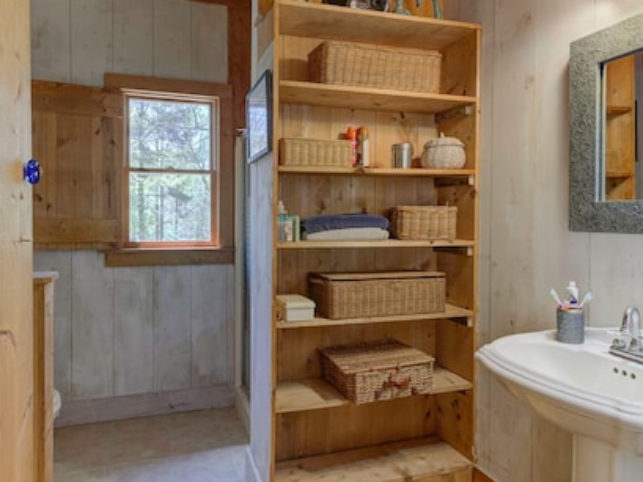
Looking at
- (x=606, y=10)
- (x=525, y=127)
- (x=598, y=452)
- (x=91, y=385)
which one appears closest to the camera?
(x=598, y=452)

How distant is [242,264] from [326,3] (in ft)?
5.31

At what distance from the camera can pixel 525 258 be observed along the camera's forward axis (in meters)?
1.88

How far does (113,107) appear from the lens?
2.64 meters

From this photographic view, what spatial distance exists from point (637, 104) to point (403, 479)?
1.71 metres

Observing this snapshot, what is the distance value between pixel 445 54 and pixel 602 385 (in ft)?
5.37

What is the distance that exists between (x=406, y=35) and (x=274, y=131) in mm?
862

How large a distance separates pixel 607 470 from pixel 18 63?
1696mm

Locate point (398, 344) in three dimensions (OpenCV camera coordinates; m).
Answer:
(0.37, 0.50, 2.21)

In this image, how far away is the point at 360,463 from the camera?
210 cm

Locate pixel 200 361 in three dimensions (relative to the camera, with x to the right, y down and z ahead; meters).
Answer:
(-0.81, 0.80, 2.91)

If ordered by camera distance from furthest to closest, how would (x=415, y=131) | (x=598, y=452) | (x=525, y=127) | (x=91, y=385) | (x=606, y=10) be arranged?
(x=91, y=385) > (x=415, y=131) > (x=525, y=127) > (x=606, y=10) > (x=598, y=452)

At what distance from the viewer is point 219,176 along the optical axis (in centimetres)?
293

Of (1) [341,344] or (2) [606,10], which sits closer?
(2) [606,10]

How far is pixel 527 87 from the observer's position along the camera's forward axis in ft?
6.08

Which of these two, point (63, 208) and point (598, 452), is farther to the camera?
point (63, 208)

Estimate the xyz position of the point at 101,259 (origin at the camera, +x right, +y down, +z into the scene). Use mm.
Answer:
(-1387, 116, 2690)

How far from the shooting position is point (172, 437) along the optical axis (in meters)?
2.56

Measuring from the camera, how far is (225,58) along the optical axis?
290cm

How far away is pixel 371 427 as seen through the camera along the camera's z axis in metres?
2.26

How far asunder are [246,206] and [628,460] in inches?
89.2

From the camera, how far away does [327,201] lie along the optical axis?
212 centimetres
